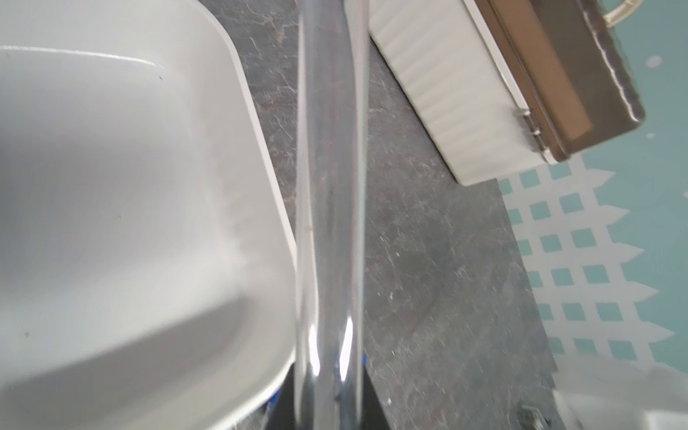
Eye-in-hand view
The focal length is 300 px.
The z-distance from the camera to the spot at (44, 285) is 155mm.
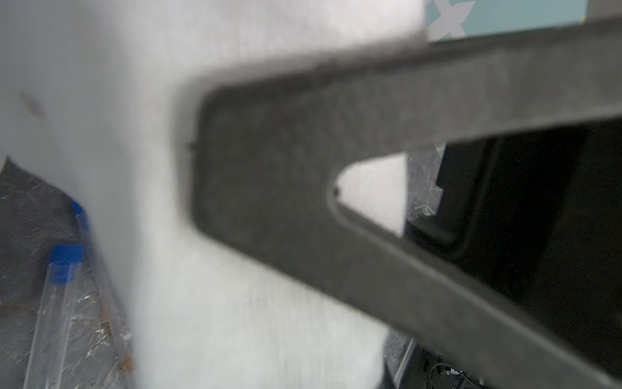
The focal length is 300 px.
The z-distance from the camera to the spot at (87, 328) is 199mm.
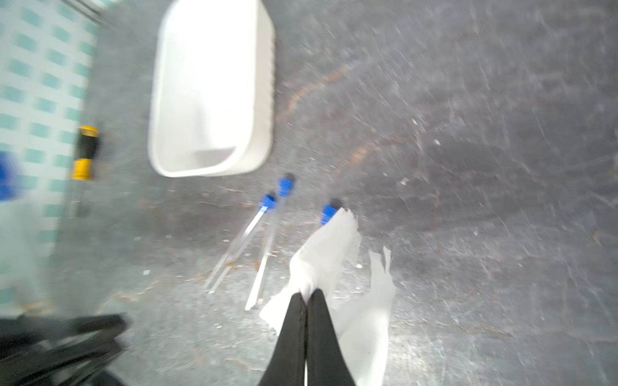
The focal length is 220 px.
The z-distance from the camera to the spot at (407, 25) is 245mm.
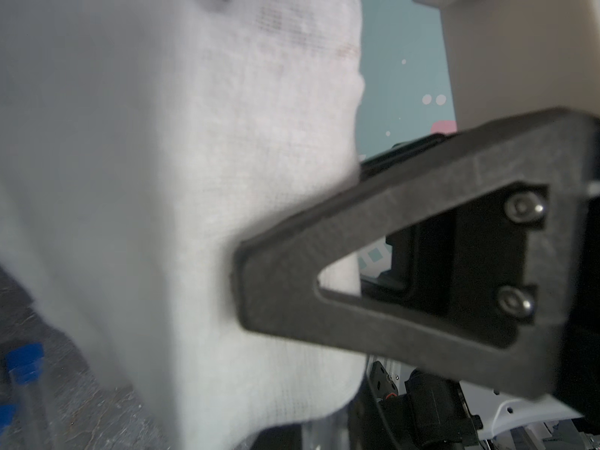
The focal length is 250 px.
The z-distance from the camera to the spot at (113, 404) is 202mm.
